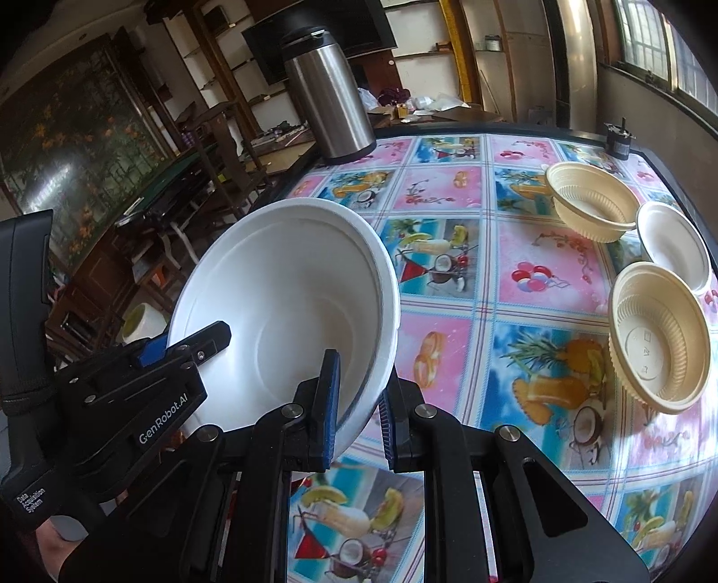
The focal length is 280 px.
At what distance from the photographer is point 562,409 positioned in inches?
6.28

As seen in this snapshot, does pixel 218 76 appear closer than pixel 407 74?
No

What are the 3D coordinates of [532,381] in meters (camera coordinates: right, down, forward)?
(0.143, 0.071, 0.183)

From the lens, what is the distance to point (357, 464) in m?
0.190

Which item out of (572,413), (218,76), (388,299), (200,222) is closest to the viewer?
(388,299)

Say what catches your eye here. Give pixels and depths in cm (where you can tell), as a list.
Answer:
- steel flask (330,94): 42.7 cm
- small white bowl (673,245)

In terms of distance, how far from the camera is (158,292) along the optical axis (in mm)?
1474

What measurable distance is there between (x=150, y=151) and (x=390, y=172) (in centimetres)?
320.0

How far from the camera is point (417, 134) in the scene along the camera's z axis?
1.730ft

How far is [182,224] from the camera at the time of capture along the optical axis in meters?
1.625

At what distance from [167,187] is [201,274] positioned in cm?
162.2

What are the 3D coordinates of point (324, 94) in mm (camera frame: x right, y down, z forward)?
(-59, -377, 426)

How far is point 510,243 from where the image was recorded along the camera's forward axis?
27.1 cm

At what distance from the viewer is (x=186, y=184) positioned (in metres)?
1.364

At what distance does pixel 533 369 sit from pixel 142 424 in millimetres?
253

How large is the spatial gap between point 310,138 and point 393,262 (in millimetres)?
2177

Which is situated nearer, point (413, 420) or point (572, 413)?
point (413, 420)

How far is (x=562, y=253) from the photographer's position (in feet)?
0.791
